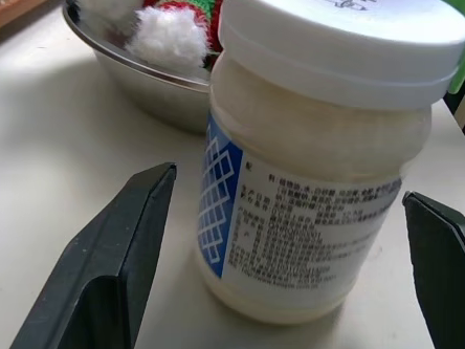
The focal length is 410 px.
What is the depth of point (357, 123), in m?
0.097
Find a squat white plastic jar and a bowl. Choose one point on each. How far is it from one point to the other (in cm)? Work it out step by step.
Squat white plastic jar: at (335, 63), depth: about 8.7 cm
Bowl: at (175, 96), depth: about 19.9 cm
Gap across the image: about 5.8 cm
Depth gap = 19.9 - 8.7 = 11.2 cm
Total distance = sqrt(gap across the image^2 + depth gap^2) = sqrt(5.8^2 + 11.2^2) = 12.6 cm
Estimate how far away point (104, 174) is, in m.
0.199
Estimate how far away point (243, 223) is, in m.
0.119
